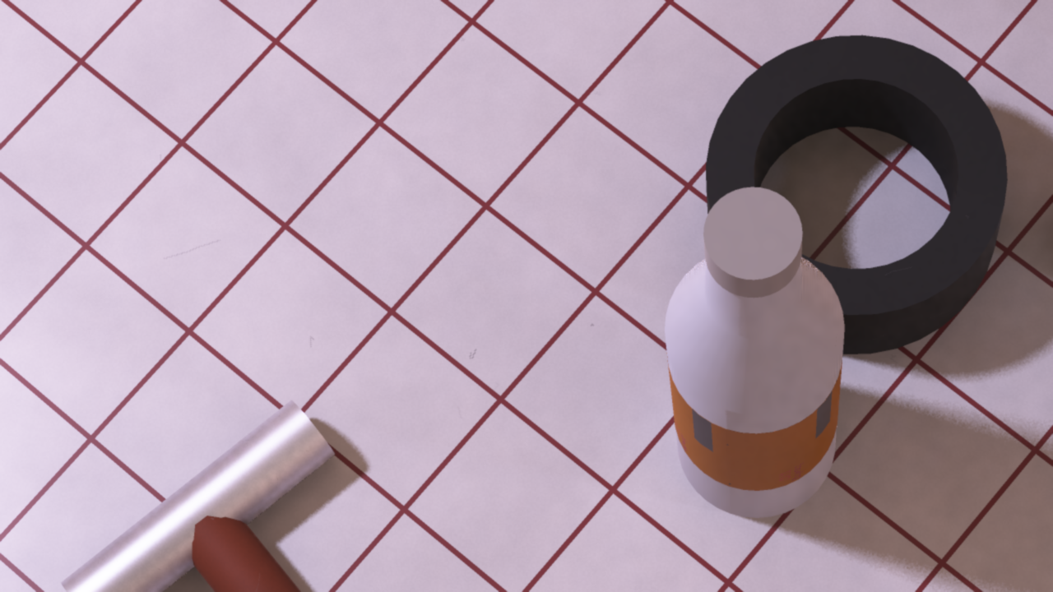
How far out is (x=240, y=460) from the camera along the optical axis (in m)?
1.08

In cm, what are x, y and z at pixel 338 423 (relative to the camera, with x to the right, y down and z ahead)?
(-7.2, 4.9, 110.6)

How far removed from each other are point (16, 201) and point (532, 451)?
0.23m

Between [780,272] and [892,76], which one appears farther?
[892,76]

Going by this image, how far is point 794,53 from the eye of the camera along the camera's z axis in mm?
1088

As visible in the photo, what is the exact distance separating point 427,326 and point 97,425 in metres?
0.13

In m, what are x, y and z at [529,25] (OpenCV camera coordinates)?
(0.001, -0.109, 1.153)

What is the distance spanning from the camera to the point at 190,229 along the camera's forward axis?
3.728 ft

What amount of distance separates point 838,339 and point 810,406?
2.7cm

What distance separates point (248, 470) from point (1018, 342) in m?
0.30

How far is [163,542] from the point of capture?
1068mm

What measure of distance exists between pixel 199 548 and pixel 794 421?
0.790 feet

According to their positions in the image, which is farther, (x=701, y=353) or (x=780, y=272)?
(x=701, y=353)

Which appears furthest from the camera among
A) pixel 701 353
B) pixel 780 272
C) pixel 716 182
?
pixel 716 182

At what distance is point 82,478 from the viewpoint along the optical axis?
110.7cm

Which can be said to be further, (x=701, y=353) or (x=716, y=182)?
(x=716, y=182)

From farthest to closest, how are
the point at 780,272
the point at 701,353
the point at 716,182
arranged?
the point at 716,182, the point at 701,353, the point at 780,272

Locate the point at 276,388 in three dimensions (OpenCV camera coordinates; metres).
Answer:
(-0.097, 0.036, 1.112)

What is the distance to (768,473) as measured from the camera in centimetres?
102.1

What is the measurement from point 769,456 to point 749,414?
0.05 meters

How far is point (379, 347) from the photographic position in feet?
3.66

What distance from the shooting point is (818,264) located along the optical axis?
1.06m

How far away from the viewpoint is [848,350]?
1094 mm
